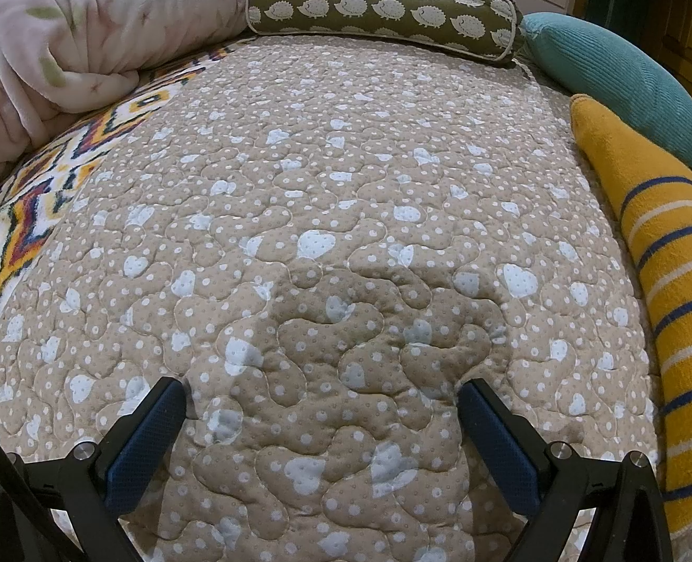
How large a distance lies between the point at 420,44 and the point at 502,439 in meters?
0.491

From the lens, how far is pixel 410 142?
193 mm

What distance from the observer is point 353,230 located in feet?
0.471

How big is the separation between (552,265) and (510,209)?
0.041 metres

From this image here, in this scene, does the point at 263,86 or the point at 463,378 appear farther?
the point at 263,86

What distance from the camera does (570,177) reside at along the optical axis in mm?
192

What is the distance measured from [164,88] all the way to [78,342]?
12.29 inches

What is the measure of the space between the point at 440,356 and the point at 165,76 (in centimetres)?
44.5

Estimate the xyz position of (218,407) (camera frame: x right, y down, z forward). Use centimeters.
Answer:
(-4.2, 4.2, 9.4)

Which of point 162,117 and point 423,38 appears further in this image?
point 423,38

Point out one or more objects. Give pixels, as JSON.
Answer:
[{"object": "green hedgehog-print bolster", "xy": [378, 8]}, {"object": "teal cushion", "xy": [631, 87]}, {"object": "pink fluffy blanket", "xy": [37, 50]}]

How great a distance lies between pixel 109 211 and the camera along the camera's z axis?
14.3cm

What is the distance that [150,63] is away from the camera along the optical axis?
12.11 inches

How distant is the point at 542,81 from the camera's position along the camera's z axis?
35.0 cm

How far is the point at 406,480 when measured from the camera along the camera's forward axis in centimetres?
8.5

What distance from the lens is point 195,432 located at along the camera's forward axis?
0.290 feet

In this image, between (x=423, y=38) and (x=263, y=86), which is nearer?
(x=263, y=86)

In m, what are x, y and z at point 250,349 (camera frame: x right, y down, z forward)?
(-0.033, 0.024, 0.107)
